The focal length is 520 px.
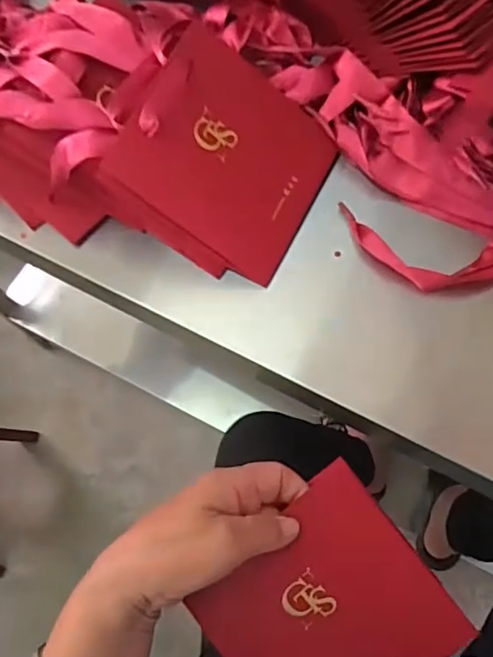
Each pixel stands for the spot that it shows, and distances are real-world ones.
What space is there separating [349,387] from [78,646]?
531 millimetres

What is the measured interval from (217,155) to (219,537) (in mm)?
266

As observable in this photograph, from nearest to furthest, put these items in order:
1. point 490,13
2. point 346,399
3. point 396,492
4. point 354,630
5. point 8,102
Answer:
1. point 354,630
2. point 490,13
3. point 8,102
4. point 346,399
5. point 396,492

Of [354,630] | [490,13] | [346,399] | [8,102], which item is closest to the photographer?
[354,630]

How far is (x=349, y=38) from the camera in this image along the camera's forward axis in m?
0.47

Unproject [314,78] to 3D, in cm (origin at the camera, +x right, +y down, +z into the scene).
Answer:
(5.9, -20.3, 45.4)

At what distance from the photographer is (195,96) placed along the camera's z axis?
1.285 feet

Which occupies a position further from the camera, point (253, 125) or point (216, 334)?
point (216, 334)

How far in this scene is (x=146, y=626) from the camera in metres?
0.29

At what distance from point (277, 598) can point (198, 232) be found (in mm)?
251

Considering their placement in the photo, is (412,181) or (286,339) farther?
(286,339)

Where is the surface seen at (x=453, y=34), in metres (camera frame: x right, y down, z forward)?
(0.140, -0.194, 0.365)

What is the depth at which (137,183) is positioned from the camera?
37.1 cm

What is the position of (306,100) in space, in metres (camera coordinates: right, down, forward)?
(0.052, -0.186, 0.454)

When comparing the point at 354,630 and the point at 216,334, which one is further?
the point at 216,334

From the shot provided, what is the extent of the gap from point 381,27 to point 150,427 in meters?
0.97

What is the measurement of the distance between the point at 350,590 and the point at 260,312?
500 millimetres

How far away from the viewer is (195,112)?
391 mm

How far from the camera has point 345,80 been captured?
440 millimetres

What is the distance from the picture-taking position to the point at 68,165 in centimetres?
39.7

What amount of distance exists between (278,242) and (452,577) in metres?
0.90

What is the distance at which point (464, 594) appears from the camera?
0.96 metres

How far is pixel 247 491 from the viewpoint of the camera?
0.29m
